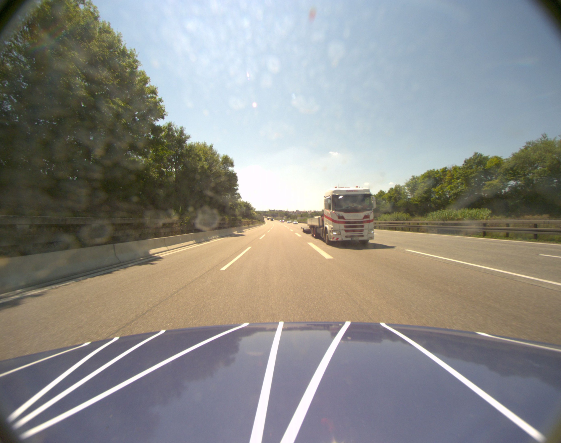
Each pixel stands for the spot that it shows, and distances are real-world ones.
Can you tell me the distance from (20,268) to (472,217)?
2476 centimetres

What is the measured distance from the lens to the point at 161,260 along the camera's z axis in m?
9.34

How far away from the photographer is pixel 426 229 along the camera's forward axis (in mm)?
19389

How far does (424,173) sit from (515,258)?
5578 centimetres

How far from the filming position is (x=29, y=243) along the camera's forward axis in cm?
631

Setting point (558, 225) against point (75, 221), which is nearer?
point (75, 221)

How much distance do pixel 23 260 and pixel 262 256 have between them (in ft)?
25.9

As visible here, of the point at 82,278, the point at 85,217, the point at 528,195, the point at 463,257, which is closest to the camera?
the point at 82,278

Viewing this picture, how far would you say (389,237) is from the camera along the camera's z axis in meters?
16.4

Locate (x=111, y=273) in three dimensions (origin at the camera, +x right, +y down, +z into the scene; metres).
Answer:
(-6.03, 1.77, 6.97)

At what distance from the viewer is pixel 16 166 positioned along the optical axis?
733 centimetres

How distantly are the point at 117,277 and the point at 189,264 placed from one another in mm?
2301

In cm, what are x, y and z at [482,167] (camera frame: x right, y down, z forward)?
(3844, -1069, 3776)

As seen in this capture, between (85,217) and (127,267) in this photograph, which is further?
(85,217)

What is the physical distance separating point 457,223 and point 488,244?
201 inches

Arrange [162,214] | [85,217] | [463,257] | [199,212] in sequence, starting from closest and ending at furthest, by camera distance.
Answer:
[463,257], [85,217], [162,214], [199,212]

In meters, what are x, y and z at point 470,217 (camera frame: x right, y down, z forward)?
(15.07, -0.52, 15.73)

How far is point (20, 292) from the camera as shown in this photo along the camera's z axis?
502cm

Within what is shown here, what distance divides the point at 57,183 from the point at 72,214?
156 cm

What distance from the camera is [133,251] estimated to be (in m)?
9.17

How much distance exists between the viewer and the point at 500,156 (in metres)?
36.0

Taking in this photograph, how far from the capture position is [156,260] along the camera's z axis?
924 centimetres

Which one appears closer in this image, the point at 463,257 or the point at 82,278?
the point at 82,278
